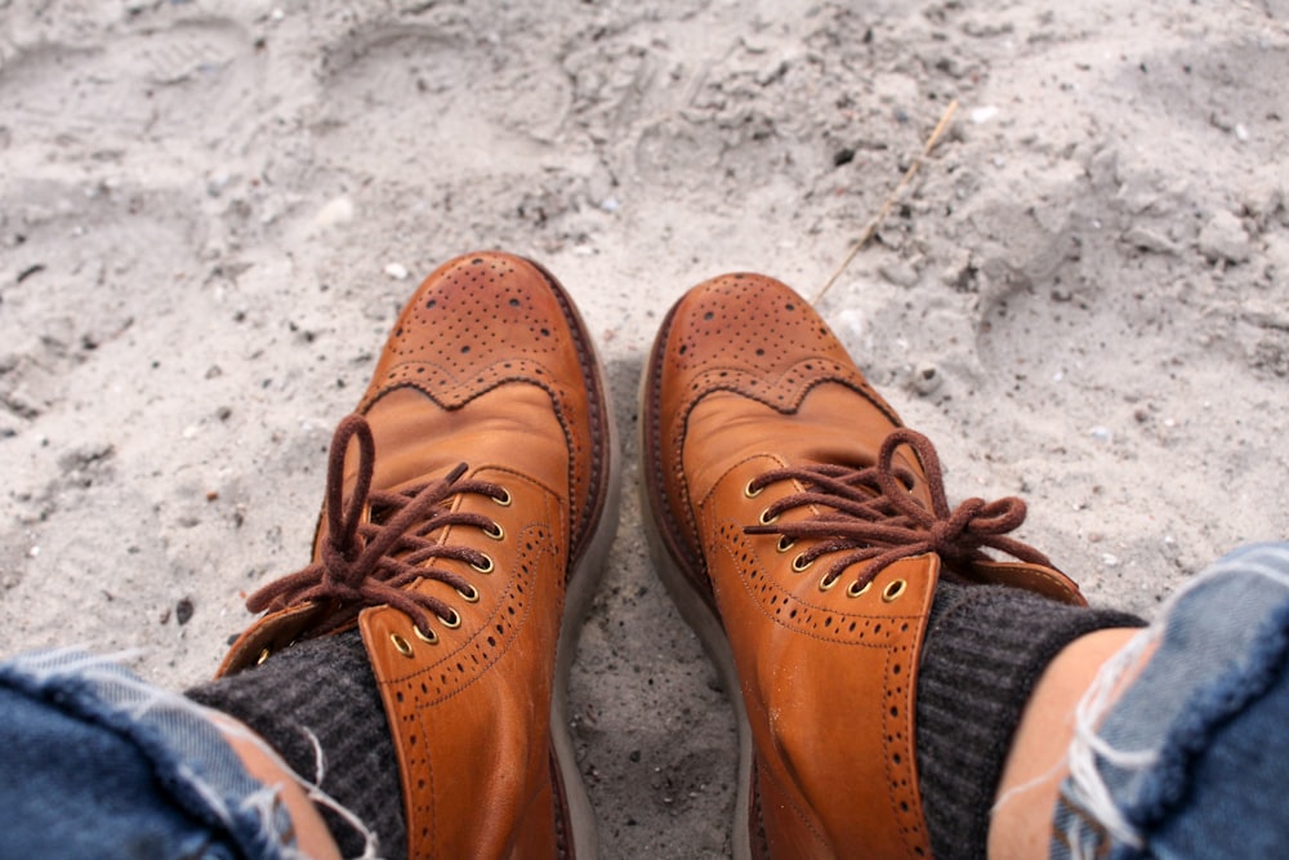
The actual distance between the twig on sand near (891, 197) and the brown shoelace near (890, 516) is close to 21.9 centimeters.
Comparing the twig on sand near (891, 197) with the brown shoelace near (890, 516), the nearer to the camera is the brown shoelace.
